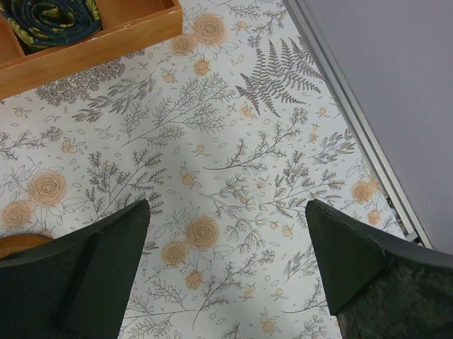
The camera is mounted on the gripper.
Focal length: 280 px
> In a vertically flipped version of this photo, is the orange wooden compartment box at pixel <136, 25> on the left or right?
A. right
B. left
B
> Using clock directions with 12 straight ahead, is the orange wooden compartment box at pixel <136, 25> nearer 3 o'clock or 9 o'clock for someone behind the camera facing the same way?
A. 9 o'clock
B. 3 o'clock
A
